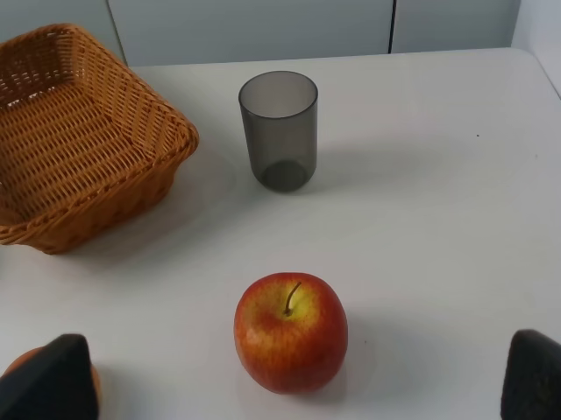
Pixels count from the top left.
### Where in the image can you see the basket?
[80, 149]

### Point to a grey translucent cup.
[279, 130]

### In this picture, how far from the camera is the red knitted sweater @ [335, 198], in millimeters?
No red knitted sweater in view, so I can't say.

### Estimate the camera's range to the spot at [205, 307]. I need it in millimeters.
434 mm

